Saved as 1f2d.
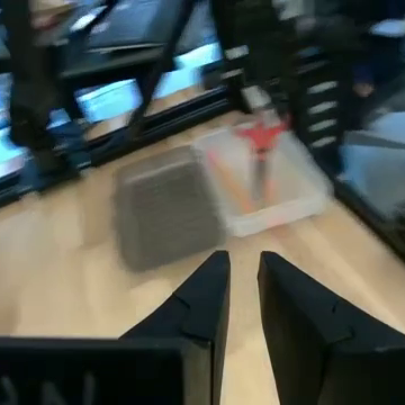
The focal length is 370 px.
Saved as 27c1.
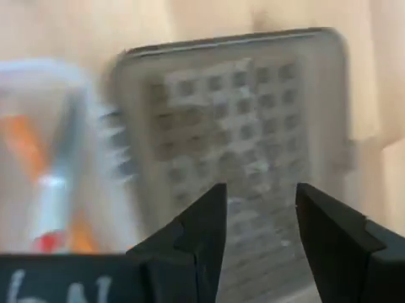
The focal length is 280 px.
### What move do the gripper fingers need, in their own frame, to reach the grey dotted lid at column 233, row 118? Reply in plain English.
Roughly 1.4 centimetres to the left, 1.2 centimetres up and 8.4 centimetres forward.

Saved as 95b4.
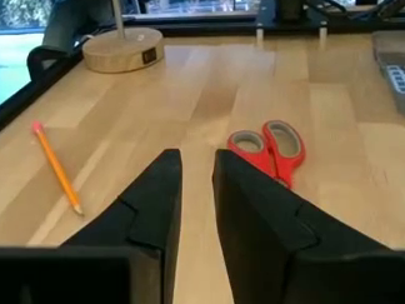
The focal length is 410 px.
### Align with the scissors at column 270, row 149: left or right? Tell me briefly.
Right!

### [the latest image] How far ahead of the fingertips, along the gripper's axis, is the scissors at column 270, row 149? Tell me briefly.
Close to 27.0 centimetres.

